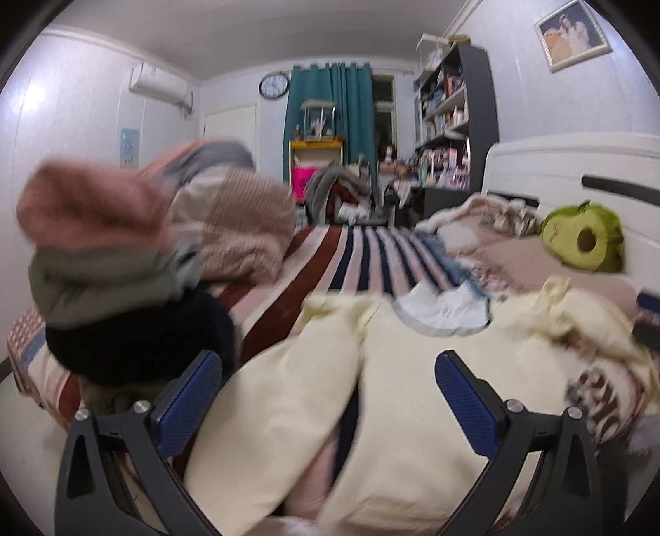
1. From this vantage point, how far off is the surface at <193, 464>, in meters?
Looks like 0.180 meters.
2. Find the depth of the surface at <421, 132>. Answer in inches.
About 97.6 inches from the camera.
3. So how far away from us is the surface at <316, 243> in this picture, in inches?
Estimated at 43.6 inches.
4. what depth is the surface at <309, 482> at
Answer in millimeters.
190 millimeters or so.
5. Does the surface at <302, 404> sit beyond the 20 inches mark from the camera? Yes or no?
No.
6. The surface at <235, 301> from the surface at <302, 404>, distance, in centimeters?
Close to 35.1 centimeters.
